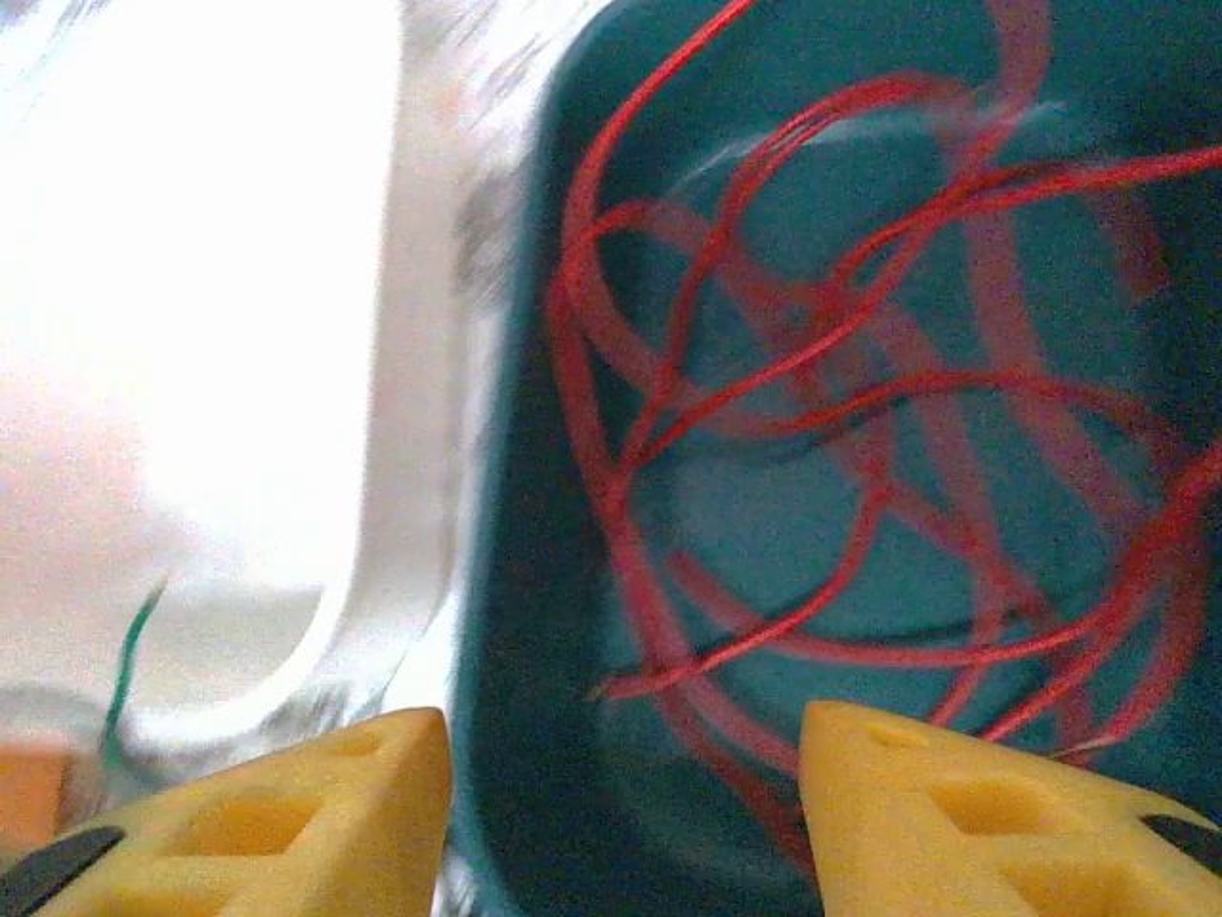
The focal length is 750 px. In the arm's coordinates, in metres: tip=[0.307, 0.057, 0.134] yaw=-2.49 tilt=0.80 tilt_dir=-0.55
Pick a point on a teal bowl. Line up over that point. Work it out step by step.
Teal bowl: pixel (516, 726)
Spot straight below the gripper: (774, 710)
Error right in the image ~ -0.055 m
Error up in the image ~ -0.002 m
Image right, in the arm's axes = (cos(yaw), sin(yaw)) = (cos(-2.49), sin(-2.49)) = (-0.795, -0.606)
Image up, in the arm's axes = (-sin(yaw), cos(yaw)) = (0.606, -0.795)
Move = error right * image right + error up * image up = -0.055 * (-0.795, -0.606) + (-0.002) * (0.606, -0.795) = (0.043, 0.035) m
New position = tip + move = (0.307, 0.057) + (0.043, 0.035) = (0.350, 0.092) m
Length of the move = sqrt(0.043**2 + 0.035**2) = 0.055 m
Lined up to begin with (within 0.02 m)? 0.055 >= 0.02, so no
